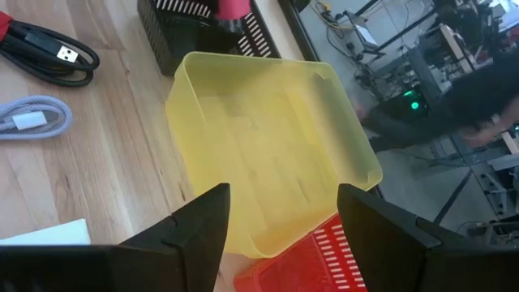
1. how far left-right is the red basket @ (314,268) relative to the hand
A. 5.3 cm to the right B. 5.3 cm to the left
A
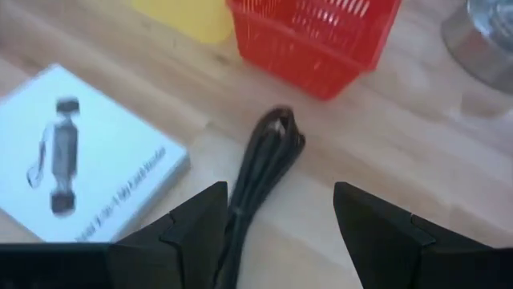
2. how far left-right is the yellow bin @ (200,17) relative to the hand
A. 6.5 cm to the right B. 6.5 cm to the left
B
